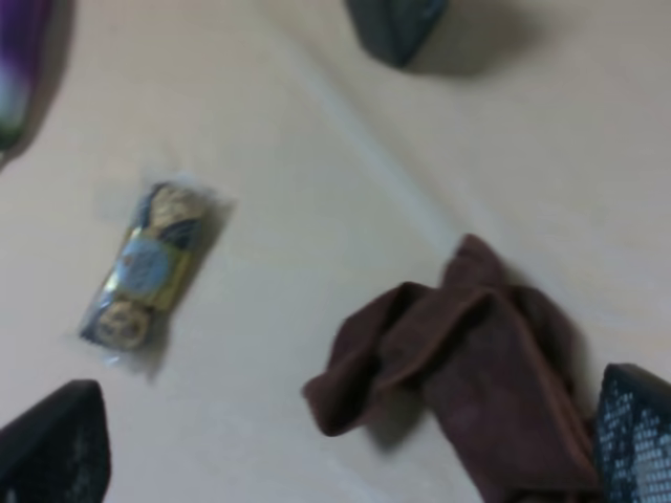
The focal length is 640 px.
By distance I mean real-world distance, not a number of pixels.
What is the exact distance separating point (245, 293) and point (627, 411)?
1.110 ft

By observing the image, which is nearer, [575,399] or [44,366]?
[575,399]

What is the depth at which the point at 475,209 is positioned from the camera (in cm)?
40.4

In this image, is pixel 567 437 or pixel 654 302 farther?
pixel 654 302

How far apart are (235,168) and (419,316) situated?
0.602 ft

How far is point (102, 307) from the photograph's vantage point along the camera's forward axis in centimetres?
41.1

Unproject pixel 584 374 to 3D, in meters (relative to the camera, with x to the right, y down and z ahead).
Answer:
(0.140, 0.070, 0.366)

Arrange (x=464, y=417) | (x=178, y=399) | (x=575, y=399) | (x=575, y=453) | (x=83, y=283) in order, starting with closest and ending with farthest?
(x=575, y=453) → (x=464, y=417) → (x=575, y=399) → (x=178, y=399) → (x=83, y=283)

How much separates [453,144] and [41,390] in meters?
0.324

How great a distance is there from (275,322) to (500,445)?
16.6 cm

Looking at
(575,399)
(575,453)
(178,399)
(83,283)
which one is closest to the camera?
(575,453)

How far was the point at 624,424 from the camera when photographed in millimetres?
105

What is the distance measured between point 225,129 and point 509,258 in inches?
8.54

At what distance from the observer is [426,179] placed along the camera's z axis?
416 millimetres

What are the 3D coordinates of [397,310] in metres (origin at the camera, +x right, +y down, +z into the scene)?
(0.036, 0.035, 0.381)

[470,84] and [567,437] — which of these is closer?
[567,437]

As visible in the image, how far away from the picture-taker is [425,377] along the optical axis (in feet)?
1.141

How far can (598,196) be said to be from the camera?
0.390m

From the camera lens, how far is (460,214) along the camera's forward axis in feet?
1.328

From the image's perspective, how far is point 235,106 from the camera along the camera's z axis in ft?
1.514

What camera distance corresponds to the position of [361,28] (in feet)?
1.369

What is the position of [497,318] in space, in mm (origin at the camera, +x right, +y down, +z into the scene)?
(81, 33, 324)

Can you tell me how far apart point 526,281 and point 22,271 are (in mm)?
351
